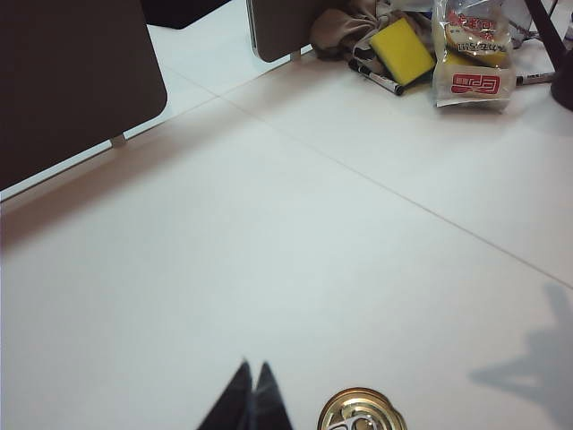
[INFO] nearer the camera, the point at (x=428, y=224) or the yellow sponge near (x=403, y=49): The point at (x=428, y=224)
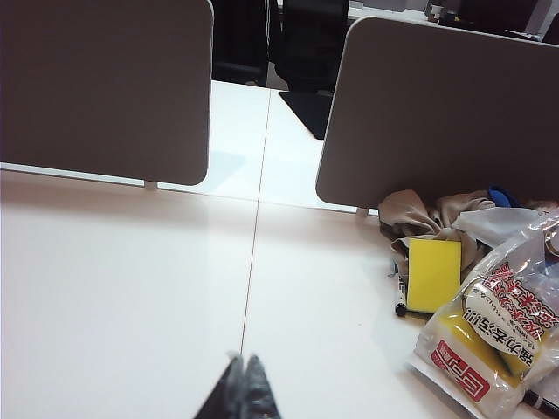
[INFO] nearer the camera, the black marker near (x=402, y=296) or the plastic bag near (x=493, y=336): The plastic bag
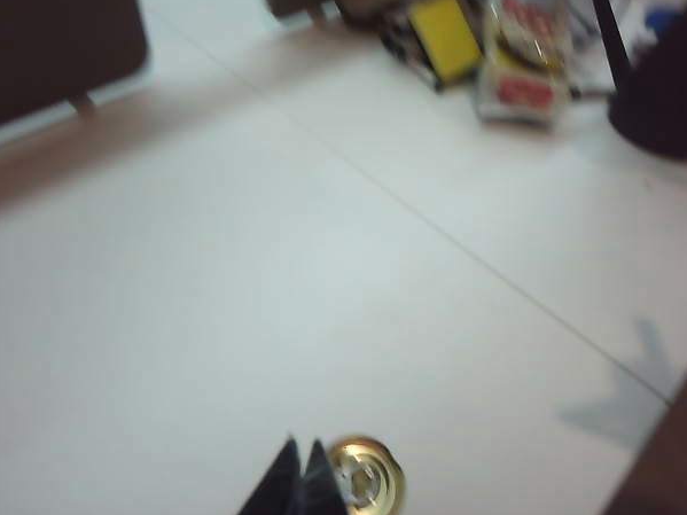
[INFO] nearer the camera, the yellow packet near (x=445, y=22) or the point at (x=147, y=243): The point at (x=147, y=243)
